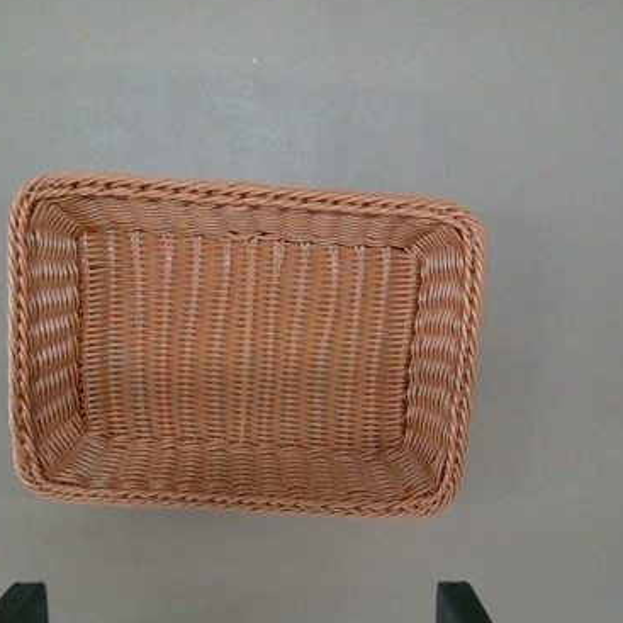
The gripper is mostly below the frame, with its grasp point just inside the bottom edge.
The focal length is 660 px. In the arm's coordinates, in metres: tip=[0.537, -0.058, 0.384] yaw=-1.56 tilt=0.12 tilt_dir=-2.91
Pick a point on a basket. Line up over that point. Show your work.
Basket: at (230, 345)
Going straight down, the gripper lands at: (260, 330)
Error right in the image ~ -0.024 m
Error up in the image ~ -0.012 m
Image right, in the arm's axes = (cos(yaw), sin(yaw)) = (cos(-1.56), sin(-1.56)) = (0.011, -1.000)
Image up, in the arm's axes = (-sin(yaw), cos(yaw)) = (1.000, 0.011)
Move = error right * image right + error up * image up = -0.024 * (0.011, -1.000) + (-0.012) * (1.000, 0.011) = (-0.012, 0.024) m
Target = tip + move = (0.537, -0.058) + (-0.012, 0.024) = (0.525, -0.034) m
Distance to move = sqrt((-0.012)**2 + 0.024**2) = 0.027 m
Already lined up (within 0.02 m)? 0.027 >= 0.02, so no
